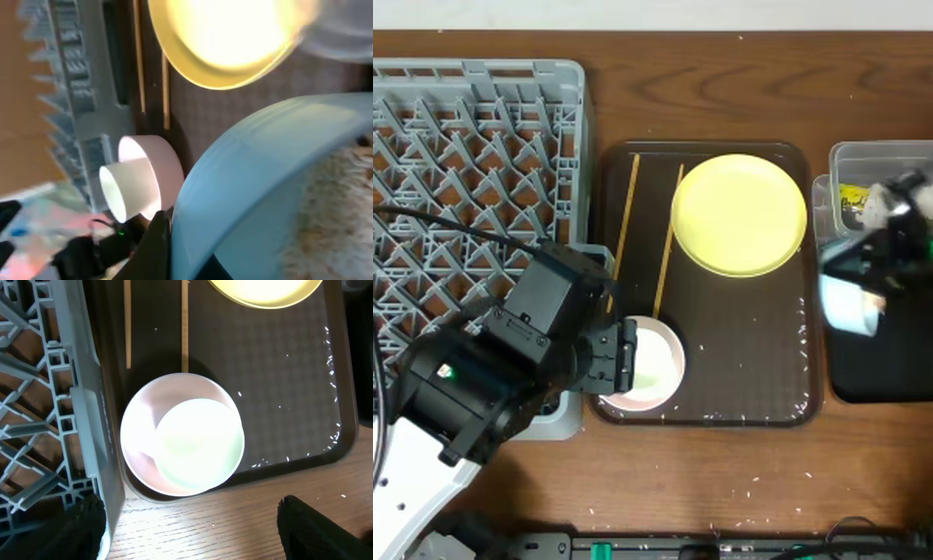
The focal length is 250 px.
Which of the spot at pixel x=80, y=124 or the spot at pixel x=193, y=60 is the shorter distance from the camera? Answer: The spot at pixel x=193, y=60
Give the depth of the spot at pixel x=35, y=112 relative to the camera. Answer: 87.3 cm
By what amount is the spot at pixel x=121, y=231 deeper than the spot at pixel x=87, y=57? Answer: 23.0 cm
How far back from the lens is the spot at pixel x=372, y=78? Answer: 14.1 cm
